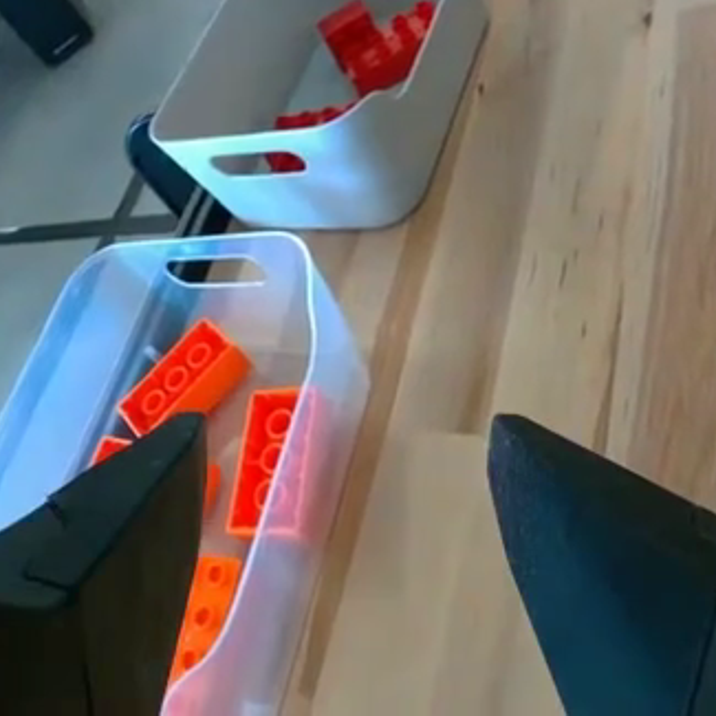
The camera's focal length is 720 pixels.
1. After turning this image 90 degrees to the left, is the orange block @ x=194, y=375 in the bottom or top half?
bottom
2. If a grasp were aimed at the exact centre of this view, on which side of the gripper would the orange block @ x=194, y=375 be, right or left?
left
